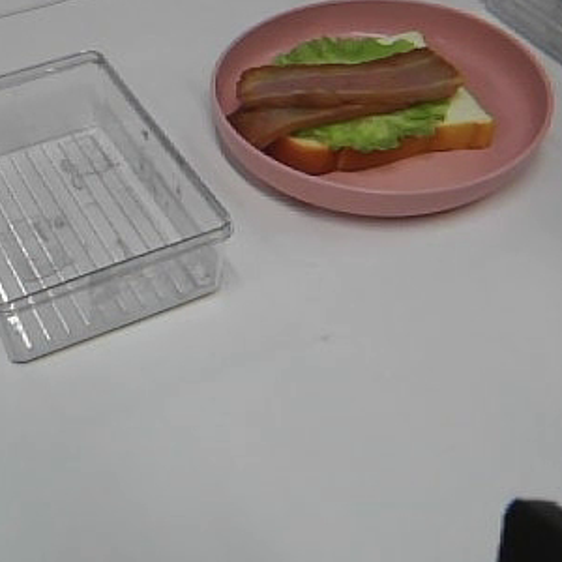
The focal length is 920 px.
From the lens, the sandwich @ (343, 103) is about 561 mm away.
From the image, the width of the sandwich @ (343, 103) is estimated at 151 mm.
